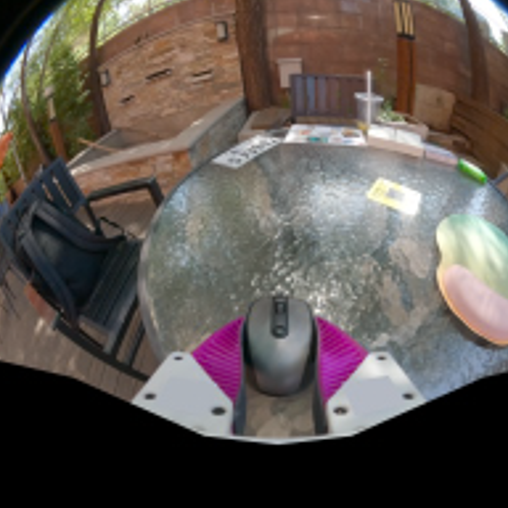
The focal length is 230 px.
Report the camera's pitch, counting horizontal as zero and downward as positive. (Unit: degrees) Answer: 47
